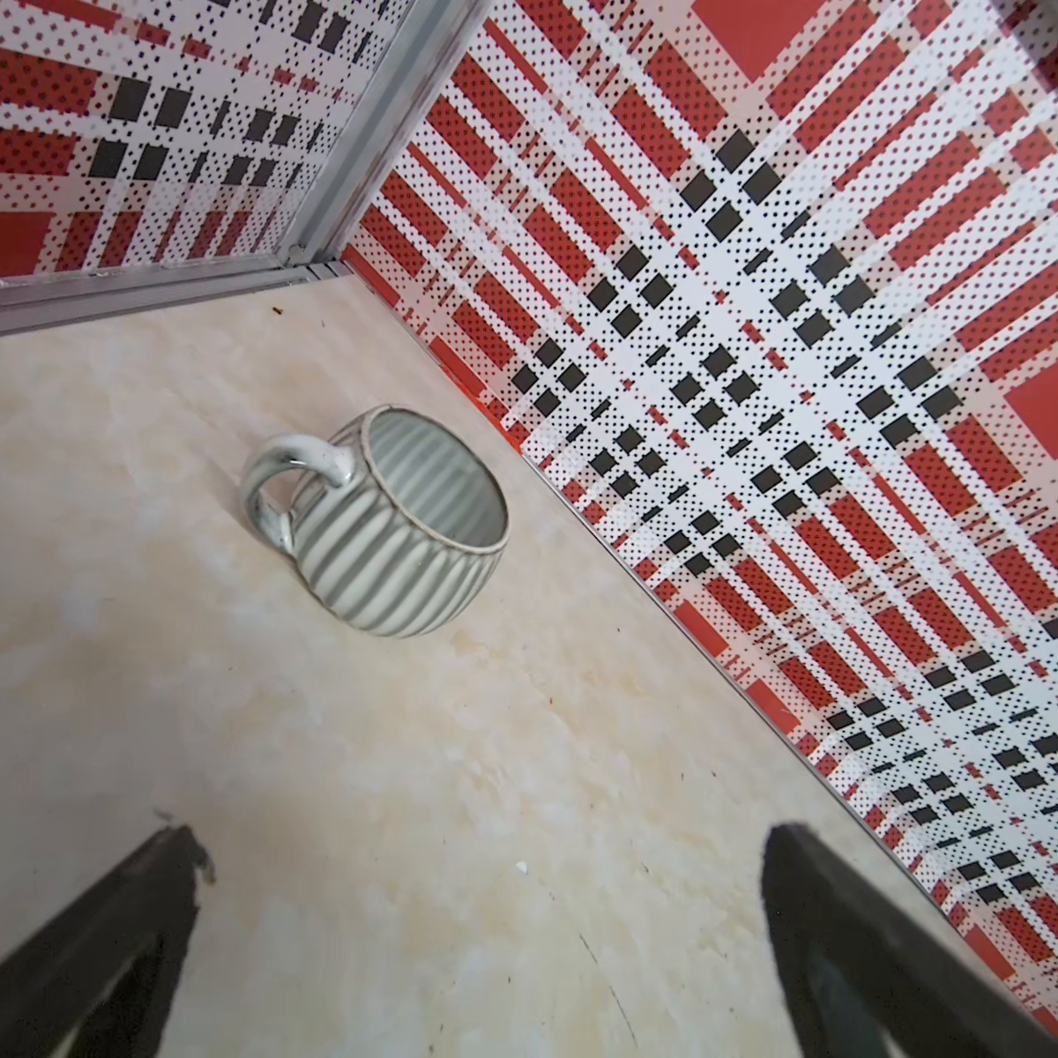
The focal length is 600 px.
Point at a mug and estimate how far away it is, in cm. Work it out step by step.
Position in the image: (398, 525)
Opposite edges: (311, 436), (469, 603)
Apparent size = sqrt((469 - 311)^2 + (603 - 436)^2) = 230 px
Real size ≈ 9.9 cm
Distance from the camera = focal length * real size / apparent size = 600 * 9.9 / 230 = 25.8 cm
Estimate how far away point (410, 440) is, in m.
0.30
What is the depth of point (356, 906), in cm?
21.9
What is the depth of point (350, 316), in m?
0.47
